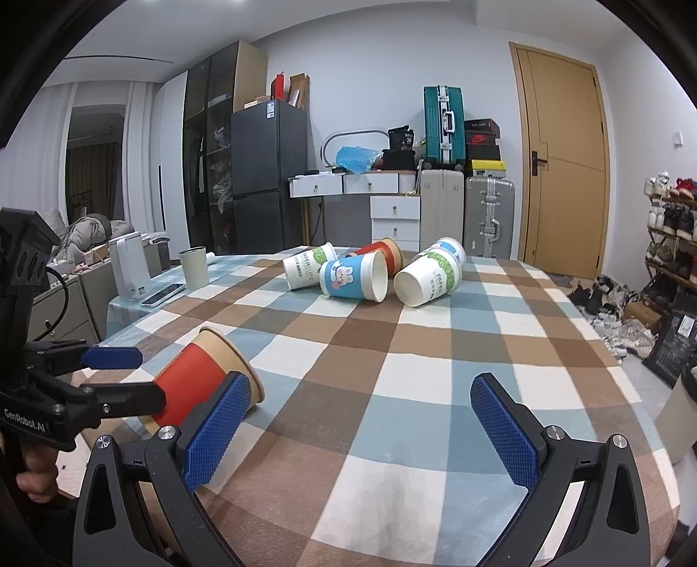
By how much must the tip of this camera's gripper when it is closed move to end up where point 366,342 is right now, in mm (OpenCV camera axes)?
(6, 8, 158)

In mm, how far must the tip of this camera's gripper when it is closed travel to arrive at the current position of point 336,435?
75

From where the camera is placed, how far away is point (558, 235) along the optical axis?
186.5cm

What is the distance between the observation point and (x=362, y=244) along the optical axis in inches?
92.12

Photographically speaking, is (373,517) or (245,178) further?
(245,178)

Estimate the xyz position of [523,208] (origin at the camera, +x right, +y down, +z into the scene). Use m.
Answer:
(1.403, -0.802, 1.893)

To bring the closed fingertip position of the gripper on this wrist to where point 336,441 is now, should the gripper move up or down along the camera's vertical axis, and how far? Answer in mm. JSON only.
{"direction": "down", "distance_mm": 60}

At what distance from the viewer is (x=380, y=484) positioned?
0.438ft

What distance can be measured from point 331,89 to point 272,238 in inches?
59.83

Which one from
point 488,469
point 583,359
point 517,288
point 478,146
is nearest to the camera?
point 488,469

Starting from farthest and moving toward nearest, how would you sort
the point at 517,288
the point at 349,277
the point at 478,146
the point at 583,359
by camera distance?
the point at 478,146 > the point at 517,288 > the point at 349,277 > the point at 583,359

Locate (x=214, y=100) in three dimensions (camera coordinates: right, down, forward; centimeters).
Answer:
(-136.4, -188.7, 169.0)

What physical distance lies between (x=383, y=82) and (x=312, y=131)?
802 millimetres

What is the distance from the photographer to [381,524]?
0.11 m

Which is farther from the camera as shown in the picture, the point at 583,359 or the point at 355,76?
the point at 355,76

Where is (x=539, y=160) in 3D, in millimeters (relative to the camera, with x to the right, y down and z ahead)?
(1547, -1215, 1679)

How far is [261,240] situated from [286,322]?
198.4cm

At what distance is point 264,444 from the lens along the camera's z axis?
0.16 metres

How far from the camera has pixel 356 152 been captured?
1.77 meters

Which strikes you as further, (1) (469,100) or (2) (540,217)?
(2) (540,217)

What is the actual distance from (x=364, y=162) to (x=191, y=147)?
5.938 ft

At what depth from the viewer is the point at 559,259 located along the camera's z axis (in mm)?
1937

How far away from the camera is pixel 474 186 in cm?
154.4

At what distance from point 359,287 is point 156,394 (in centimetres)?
28.4

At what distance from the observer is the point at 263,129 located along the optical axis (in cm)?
170.5

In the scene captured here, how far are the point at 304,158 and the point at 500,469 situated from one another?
2521 mm

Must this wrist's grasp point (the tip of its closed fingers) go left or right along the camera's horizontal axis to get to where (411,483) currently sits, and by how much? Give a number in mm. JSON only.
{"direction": "right", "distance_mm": 30}
